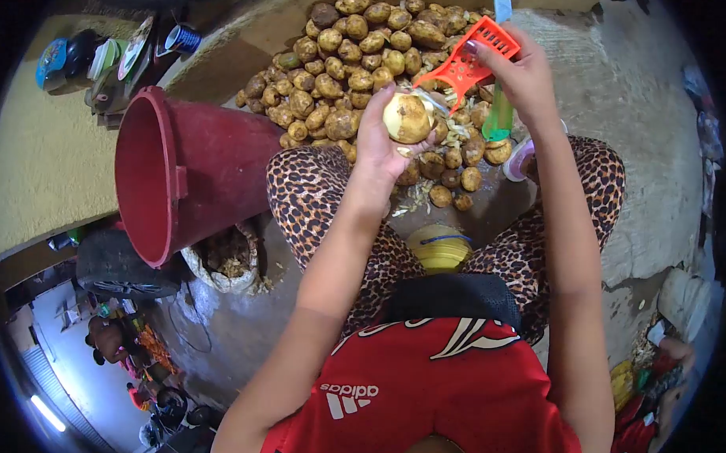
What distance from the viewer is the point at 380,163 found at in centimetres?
28.0

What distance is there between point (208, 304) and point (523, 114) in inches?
61.34

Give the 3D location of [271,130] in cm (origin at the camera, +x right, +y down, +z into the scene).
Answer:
(-28.1, -29.6, 67.2)

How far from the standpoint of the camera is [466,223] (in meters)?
0.736

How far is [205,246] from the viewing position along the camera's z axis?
0.890m

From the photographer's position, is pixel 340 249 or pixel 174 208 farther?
pixel 174 208

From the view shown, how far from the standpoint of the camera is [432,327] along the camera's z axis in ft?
0.789

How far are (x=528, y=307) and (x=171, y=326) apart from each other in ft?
7.524

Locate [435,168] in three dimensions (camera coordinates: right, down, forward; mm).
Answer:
(209, -166, 667)

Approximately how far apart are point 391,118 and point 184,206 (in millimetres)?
406

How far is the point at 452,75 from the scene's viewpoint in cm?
21.3

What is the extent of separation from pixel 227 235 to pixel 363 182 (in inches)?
35.09

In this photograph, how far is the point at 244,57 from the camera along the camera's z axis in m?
0.572

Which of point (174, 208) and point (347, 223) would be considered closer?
point (347, 223)

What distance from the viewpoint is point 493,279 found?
321 mm

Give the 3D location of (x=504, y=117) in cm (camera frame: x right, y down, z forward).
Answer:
(15.9, -12.2, 22.0)

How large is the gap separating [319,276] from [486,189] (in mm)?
610

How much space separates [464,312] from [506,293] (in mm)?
102

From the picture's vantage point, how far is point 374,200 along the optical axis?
0.295m

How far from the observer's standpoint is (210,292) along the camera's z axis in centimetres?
113.5
